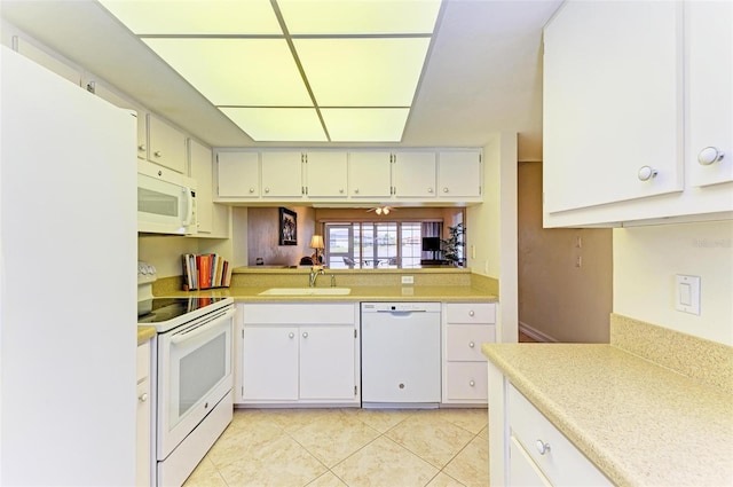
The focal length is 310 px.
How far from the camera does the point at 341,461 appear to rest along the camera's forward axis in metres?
1.81

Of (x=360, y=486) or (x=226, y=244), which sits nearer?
(x=360, y=486)

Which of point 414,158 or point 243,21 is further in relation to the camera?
point 414,158

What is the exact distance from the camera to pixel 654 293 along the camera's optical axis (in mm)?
1035

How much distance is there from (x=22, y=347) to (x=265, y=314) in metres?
1.62

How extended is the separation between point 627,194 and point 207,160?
105 inches

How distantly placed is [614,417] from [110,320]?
138 centimetres

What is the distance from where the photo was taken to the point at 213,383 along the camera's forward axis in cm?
197

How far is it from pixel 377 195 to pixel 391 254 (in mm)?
5694

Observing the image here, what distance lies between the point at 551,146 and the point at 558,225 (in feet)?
0.91

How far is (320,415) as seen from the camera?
2287 millimetres

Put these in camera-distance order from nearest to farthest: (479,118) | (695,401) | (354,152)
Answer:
(695,401), (479,118), (354,152)

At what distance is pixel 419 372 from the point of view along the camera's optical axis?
2.32 m

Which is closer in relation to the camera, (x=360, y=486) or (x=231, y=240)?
(x=360, y=486)

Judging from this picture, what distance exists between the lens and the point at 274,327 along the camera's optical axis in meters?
2.31

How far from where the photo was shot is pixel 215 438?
1.98m

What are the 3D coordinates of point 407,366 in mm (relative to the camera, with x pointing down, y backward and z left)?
(908, -2320, -301)

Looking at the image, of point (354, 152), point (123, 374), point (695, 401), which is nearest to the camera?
point (695, 401)

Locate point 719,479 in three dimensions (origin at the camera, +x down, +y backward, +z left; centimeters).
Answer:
(40, -52, -59)

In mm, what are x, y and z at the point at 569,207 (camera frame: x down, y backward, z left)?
(-114, -1002, -651)

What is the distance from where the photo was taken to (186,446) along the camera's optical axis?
1661 mm

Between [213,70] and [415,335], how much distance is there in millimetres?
2034

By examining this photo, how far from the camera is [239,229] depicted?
3.04 meters
